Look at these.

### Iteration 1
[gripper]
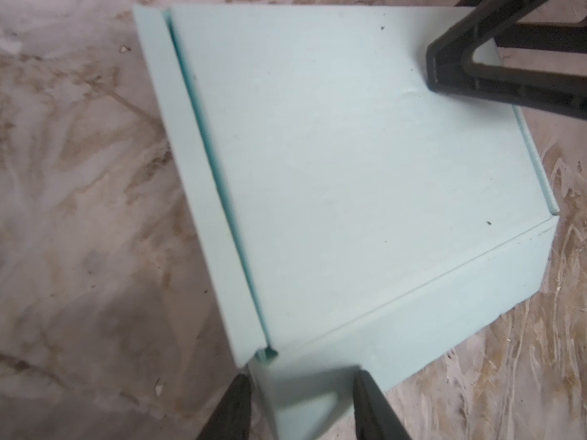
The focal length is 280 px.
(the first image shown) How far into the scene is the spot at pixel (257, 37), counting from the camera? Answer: ~9.5 centimeters
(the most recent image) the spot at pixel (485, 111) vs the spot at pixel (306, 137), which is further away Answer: The spot at pixel (485, 111)

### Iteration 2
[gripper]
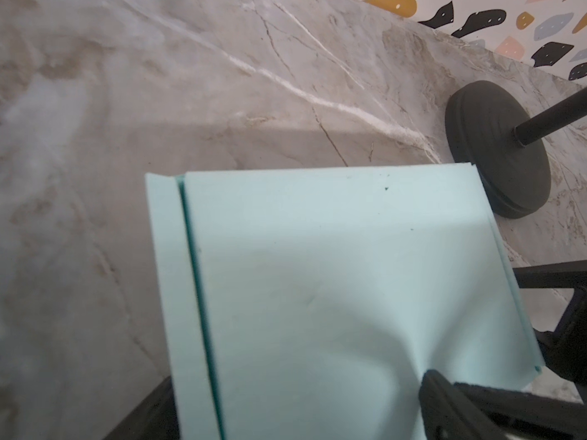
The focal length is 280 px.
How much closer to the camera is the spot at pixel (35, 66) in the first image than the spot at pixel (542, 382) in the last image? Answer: 7.4 centimeters
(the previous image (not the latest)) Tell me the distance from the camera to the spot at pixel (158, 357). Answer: ~10.3 centimeters
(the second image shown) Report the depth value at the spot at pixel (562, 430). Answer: ~7.4 centimeters
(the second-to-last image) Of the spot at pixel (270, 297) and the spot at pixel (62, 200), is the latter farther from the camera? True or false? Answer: True
